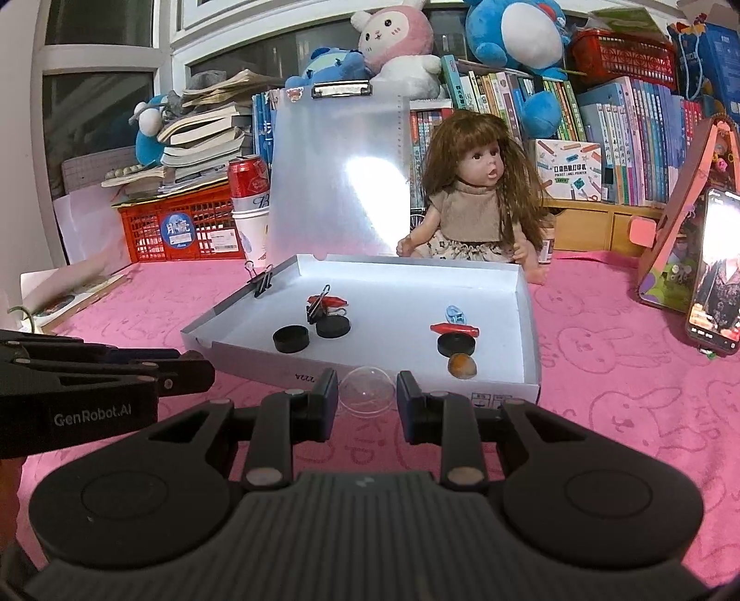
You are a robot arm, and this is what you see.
1. Is the camera more than 36 cm away from the surface at column 219, row 19?
Yes
2. I want to know how far the surface at column 467, row 245 is from the camera.
I'd say 47.3 cm.
3. How much greater is the camera distance to the surface at column 619, row 70 than to the surface at column 639, row 316?
Around 7.8 cm deeper.
4. The surface at column 556, row 403 from the surface at column 619, row 70, distance?
Close to 58.7 cm.
5. Please report the distance between the lens and the surface at column 135, row 340.
34.7 cm.
